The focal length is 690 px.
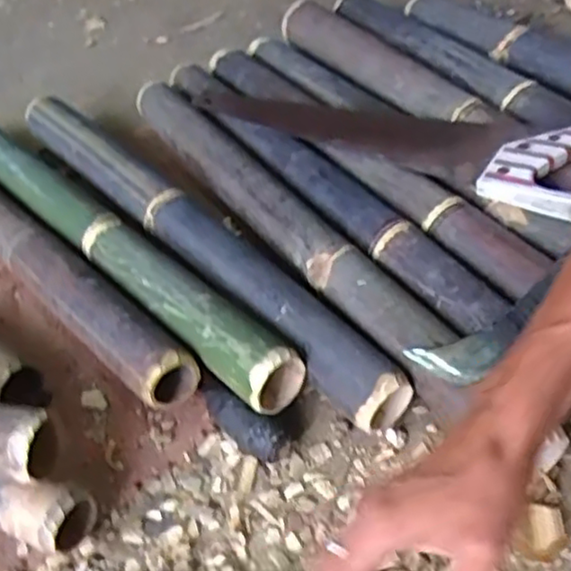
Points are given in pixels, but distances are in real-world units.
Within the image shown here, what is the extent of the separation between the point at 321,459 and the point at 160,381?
15.2cm

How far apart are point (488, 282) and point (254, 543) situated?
11.86 inches

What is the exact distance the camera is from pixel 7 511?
522 millimetres

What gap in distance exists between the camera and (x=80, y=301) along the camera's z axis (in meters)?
0.642

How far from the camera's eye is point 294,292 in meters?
0.628

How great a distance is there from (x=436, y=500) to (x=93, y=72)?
3.139 ft

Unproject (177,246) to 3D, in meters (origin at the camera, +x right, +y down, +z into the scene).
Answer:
(-0.109, -0.038, 0.700)

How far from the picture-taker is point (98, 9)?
1197 millimetres

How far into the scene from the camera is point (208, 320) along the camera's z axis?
0.602 metres

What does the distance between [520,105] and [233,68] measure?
0.350 meters

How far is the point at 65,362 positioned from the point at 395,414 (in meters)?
0.316

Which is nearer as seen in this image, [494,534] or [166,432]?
[494,534]

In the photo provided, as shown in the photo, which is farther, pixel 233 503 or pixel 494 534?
pixel 233 503

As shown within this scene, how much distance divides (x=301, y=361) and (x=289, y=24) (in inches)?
21.06

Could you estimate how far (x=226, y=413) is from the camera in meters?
0.583

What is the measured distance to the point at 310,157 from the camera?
734 mm

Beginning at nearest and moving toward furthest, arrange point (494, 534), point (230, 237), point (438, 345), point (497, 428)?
point (494, 534) → point (497, 428) → point (438, 345) → point (230, 237)

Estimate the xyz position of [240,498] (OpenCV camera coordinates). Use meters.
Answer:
(-0.037, 0.178, 0.562)

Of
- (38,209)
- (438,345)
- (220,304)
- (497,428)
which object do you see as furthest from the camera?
(38,209)

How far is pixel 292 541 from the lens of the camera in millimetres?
531

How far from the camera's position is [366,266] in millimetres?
628

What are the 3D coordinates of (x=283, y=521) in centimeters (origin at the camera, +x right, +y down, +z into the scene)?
(-0.1, 19.0, 54.4)
